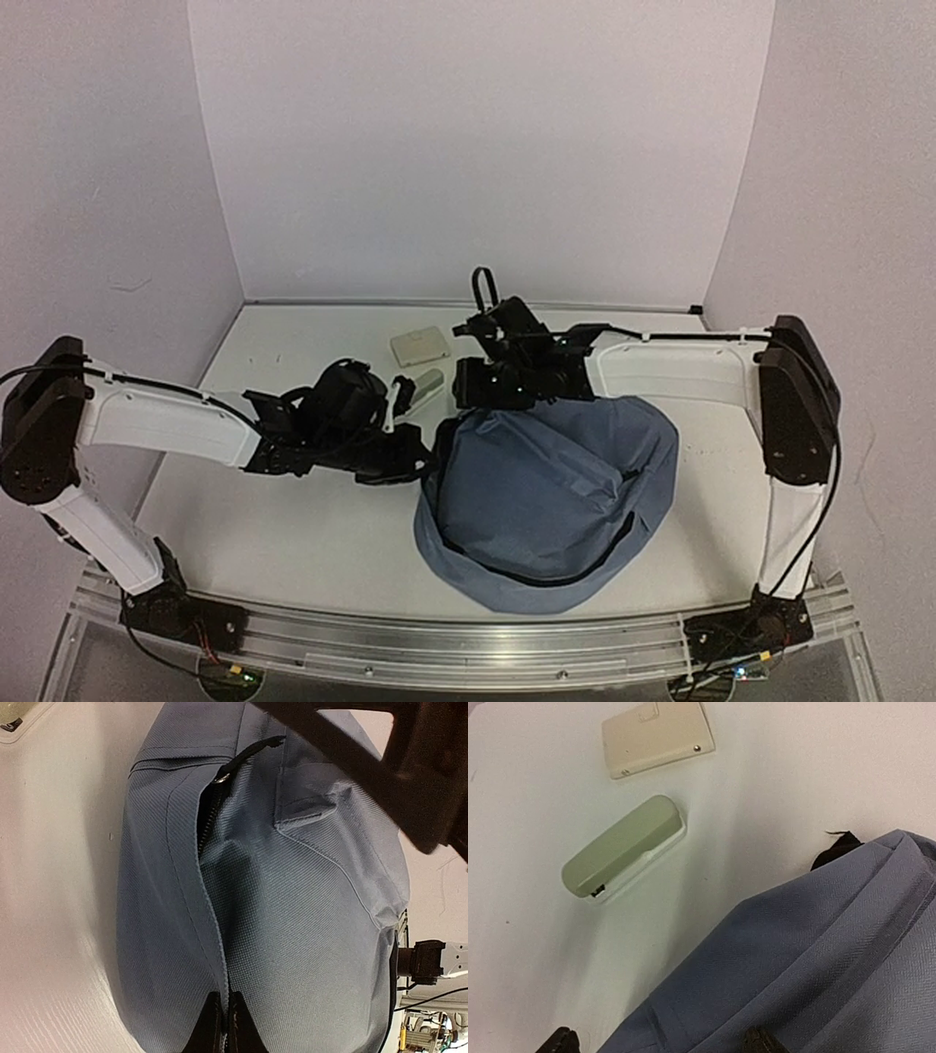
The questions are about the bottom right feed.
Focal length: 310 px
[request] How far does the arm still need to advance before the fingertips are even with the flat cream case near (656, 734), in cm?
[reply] 25.0 centimetres.
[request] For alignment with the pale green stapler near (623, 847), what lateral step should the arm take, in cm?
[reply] Left: 3.2 centimetres.
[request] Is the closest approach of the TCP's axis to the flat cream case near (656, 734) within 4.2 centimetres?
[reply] No.
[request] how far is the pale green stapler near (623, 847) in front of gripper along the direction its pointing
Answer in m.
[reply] 0.154 metres.
